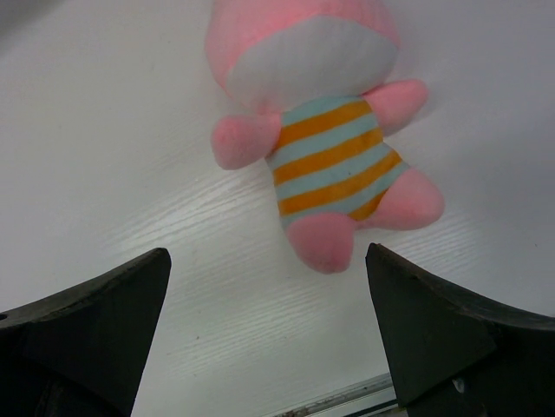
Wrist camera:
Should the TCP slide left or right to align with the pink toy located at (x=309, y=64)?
Looks like right.
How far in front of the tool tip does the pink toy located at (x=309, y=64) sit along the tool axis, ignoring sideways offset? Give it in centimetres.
I'd say 8.1 centimetres.
